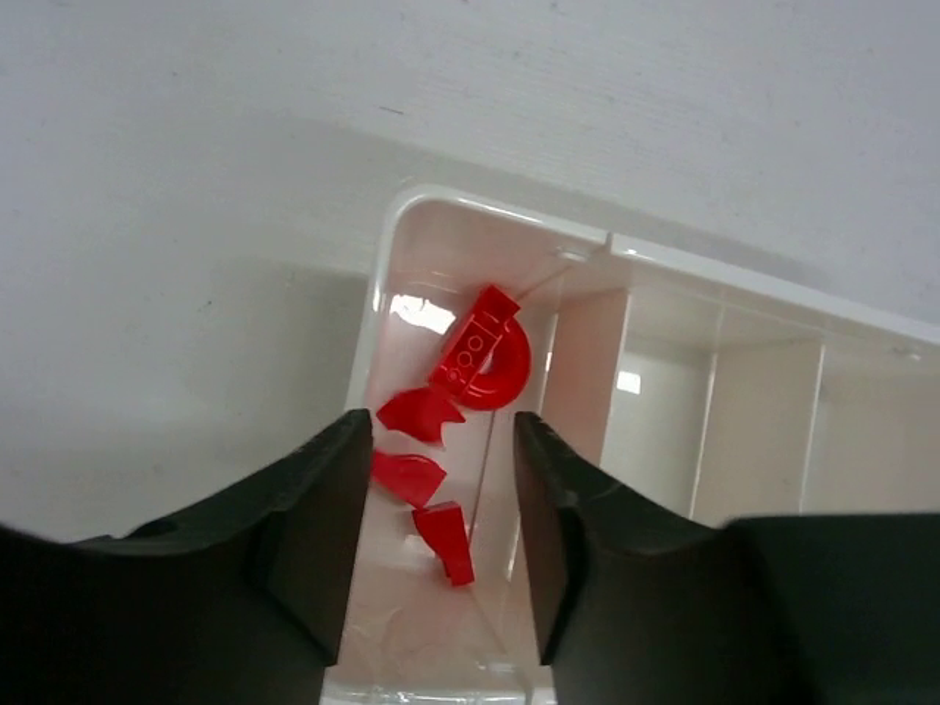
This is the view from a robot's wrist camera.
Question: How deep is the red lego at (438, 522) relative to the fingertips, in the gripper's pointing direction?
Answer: 0.015 meters

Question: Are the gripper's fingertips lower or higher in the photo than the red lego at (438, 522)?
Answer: higher

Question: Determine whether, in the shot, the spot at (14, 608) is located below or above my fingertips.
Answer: below

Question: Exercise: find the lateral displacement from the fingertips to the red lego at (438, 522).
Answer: left 0.008 meters

